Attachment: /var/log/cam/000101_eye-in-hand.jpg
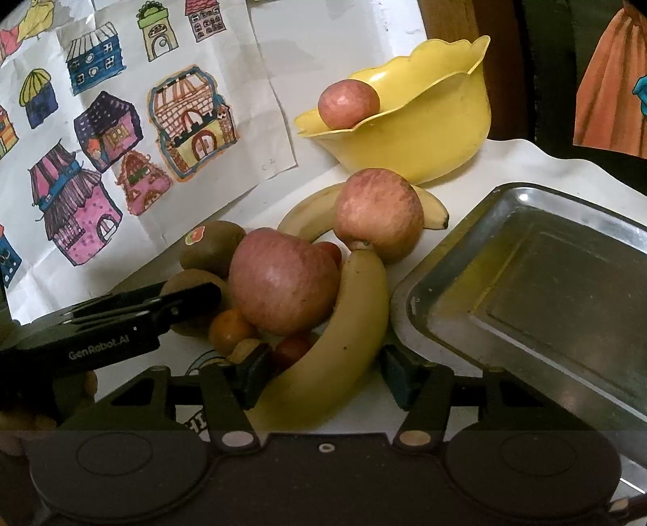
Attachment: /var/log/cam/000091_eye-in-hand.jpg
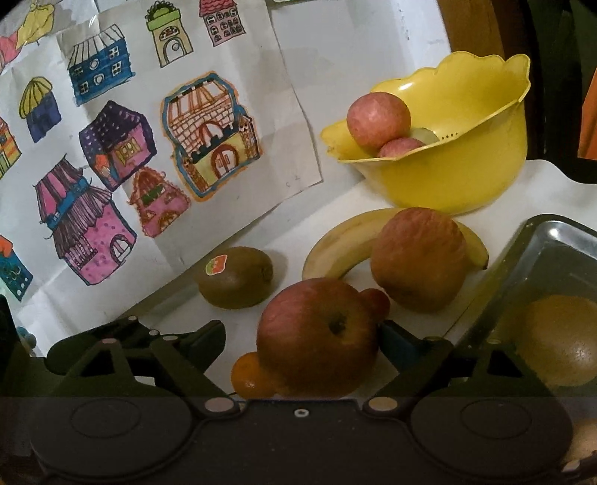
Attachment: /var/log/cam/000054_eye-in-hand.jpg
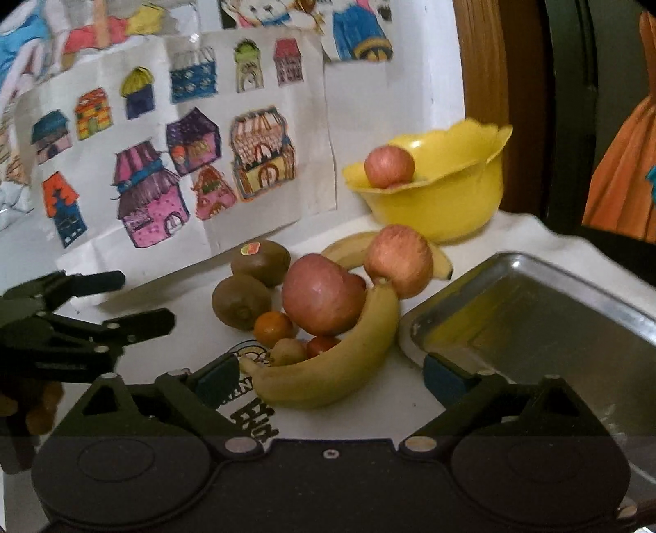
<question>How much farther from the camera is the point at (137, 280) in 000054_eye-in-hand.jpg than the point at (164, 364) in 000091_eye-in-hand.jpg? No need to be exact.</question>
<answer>0.22 m</answer>
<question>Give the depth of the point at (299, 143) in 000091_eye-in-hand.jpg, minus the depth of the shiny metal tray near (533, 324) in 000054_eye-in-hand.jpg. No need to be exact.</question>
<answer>0.05 m</answer>
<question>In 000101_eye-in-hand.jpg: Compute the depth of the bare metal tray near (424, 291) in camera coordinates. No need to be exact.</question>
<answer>roughly 0.19 m</answer>
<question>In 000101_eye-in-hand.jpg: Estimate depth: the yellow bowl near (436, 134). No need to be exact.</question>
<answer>roughly 0.20 m</answer>
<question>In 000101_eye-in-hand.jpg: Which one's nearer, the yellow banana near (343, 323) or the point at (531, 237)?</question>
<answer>the yellow banana near (343, 323)</answer>
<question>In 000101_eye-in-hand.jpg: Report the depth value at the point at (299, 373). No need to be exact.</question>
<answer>roughly 0.12 m</answer>
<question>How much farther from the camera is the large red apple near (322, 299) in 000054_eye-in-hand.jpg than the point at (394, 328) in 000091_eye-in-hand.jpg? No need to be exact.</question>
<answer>0.11 m</answer>
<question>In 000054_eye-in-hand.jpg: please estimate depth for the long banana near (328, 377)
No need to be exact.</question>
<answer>roughly 0.19 m</answer>
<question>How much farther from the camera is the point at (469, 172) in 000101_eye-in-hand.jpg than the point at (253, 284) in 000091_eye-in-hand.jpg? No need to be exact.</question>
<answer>0.07 m</answer>
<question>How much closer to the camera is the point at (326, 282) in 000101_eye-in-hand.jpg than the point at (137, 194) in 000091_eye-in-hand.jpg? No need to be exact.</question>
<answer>0.03 m</answer>
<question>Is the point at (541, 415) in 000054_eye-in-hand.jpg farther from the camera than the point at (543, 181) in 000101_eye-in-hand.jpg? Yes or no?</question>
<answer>no</answer>
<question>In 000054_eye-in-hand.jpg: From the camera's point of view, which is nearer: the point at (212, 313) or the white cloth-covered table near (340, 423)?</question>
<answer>the white cloth-covered table near (340, 423)</answer>
